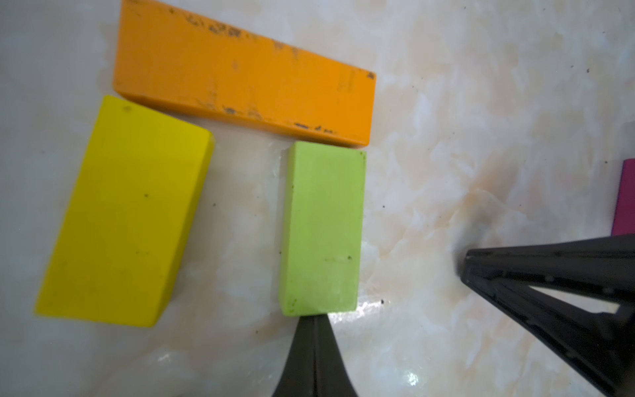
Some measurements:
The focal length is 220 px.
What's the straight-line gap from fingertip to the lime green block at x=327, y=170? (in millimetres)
The fingertips are 60mm from the lime green block at x=327, y=170.
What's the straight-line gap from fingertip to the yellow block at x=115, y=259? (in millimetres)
The fingertips are 73mm from the yellow block at x=115, y=259.
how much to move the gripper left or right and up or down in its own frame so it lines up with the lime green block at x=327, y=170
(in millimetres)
In the gripper's own frame, pointing the fingers straight at the lime green block at x=327, y=170 calls for a shift of 5mm right and 58mm up.
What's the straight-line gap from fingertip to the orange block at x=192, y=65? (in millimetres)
The fingertips are 100mm from the orange block at x=192, y=65.
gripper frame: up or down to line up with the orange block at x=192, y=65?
In gripper coordinates, the vertical direction toward the orange block at x=192, y=65 is up.
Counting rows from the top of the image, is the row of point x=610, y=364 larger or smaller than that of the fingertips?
The row number is larger for point x=610, y=364.
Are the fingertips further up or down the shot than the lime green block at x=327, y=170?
The fingertips are further down in the shot.
